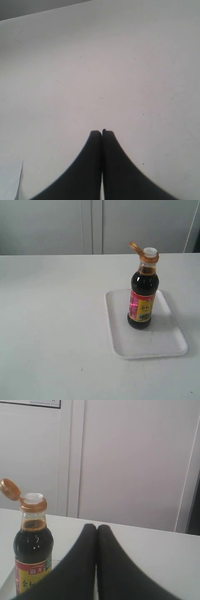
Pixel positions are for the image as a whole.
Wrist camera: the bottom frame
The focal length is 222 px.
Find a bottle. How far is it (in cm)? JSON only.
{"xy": [33, 550], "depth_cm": 36.2}
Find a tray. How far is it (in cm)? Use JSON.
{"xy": [6, 585], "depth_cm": 48.4}
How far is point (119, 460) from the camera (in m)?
1.196
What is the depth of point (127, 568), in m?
0.077
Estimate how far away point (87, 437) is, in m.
1.188
